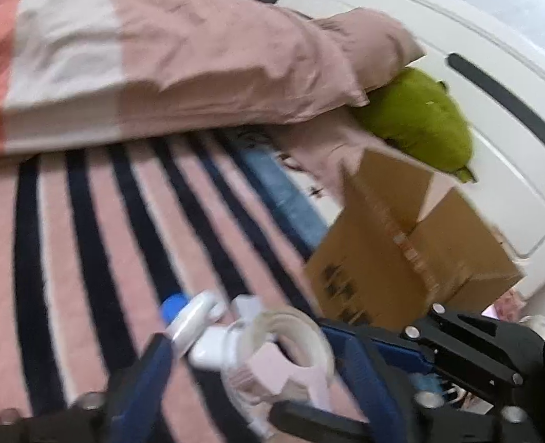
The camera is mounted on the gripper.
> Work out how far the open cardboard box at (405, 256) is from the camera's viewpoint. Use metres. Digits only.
0.218
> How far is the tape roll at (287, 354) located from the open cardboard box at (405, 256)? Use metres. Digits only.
0.126
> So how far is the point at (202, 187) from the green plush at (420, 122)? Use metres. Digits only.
0.518
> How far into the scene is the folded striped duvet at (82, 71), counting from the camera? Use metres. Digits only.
0.318
